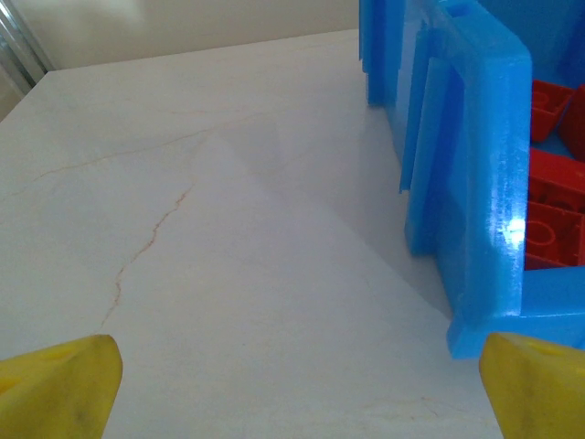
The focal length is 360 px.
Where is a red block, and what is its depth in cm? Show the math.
Position in the image: (551, 98)
Edge pixels: (549, 134), (554, 84)
Size in pixels = sqrt((554 - 549)**2 + (134 - 84)**2) = 50 px
True size ~ 3.1 cm
Distance from the camera = focal length * true size / size in pixels = 360 * 3.1 / 50 = 22.3 cm
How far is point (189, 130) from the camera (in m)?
0.29
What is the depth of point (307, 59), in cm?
34.2
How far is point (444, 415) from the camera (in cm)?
13.4
